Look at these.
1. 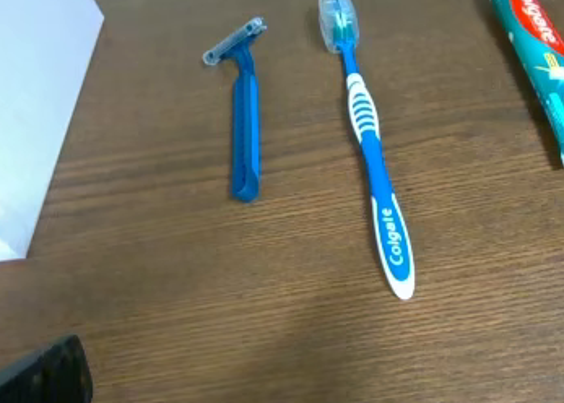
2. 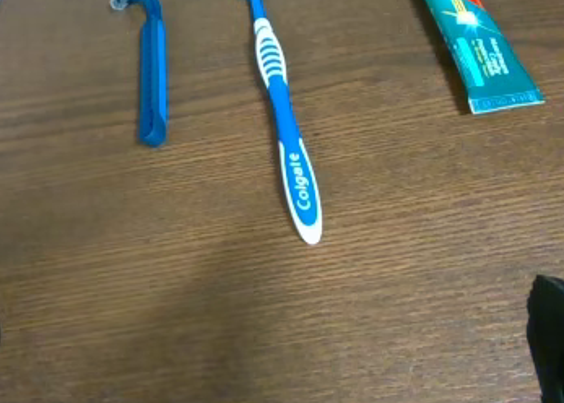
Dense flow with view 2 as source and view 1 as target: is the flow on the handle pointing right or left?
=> right
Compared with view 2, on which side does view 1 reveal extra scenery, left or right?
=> left
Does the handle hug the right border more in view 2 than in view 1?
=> no
